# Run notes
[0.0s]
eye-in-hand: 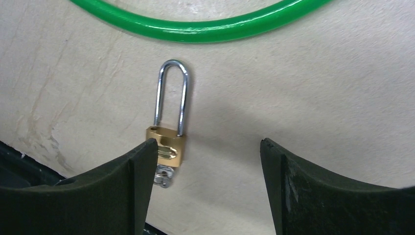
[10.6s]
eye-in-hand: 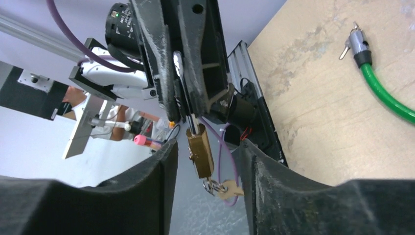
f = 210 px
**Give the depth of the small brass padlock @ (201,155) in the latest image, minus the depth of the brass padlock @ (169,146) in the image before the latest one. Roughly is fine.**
-4 cm

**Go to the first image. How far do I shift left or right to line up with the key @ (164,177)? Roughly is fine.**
left 4 cm

